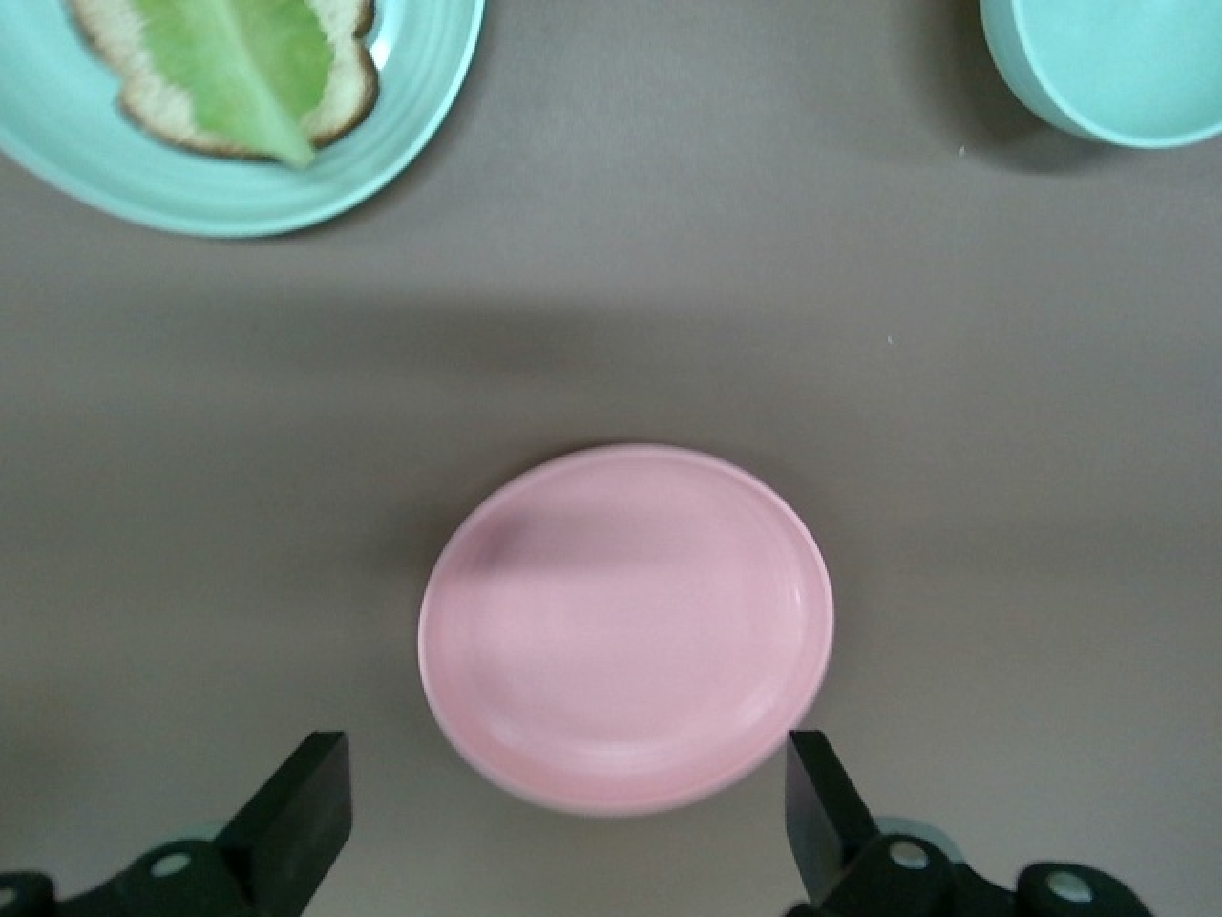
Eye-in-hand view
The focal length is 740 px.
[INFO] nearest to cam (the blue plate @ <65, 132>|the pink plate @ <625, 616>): The blue plate.
